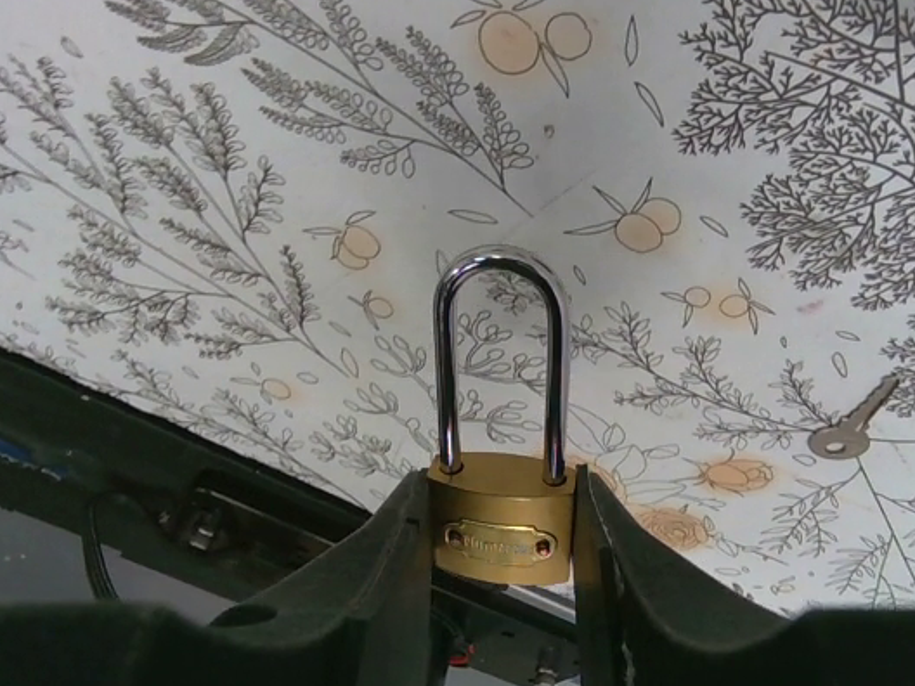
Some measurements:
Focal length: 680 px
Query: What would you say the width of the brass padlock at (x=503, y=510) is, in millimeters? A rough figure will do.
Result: Roughly 25 mm
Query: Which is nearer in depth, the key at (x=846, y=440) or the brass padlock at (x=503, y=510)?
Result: The brass padlock
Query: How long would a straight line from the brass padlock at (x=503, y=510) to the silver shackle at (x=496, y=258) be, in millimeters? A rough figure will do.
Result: Roughly 48 mm
